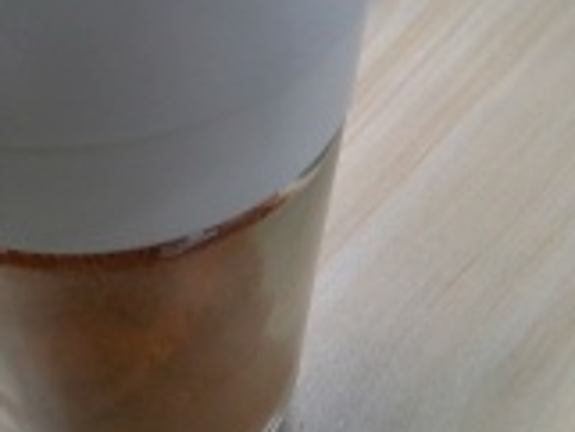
Can you tell me which is farther away, the spot at (491, 430) or the spot at (223, 373)?

The spot at (491, 430) is further.

Give me the direct distance from the jar at (126, 344) to the spot at (512, 137). [cm]

Just about 18.1 cm.

Can you estimate how far the spot at (223, 240) is from the spot at (176, 212) in cm?

Around 1.1 cm, point to point.

Which is more close to camera, the spot at (69, 144) or the jar at (126, 344)?

The spot at (69, 144) is closer.

